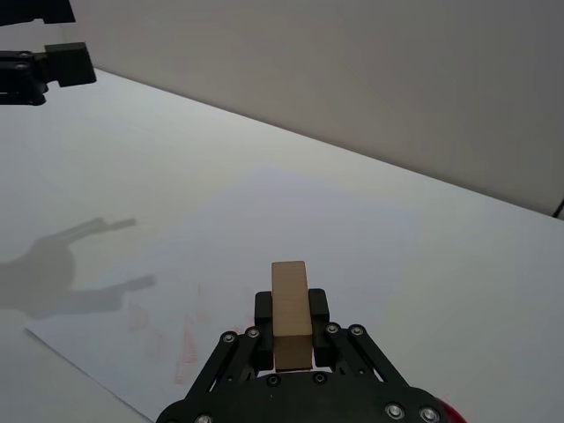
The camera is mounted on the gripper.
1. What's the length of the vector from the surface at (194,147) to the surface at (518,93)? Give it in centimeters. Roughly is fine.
38 centimeters.
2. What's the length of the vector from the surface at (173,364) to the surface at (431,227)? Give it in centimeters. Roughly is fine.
28 centimeters.
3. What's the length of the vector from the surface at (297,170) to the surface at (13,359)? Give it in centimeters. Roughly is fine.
32 centimeters.
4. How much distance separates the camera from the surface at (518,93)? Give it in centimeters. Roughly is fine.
36 centimeters.
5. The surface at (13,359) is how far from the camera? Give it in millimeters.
216 millimeters.
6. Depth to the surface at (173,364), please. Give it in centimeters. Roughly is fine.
22 centimeters.
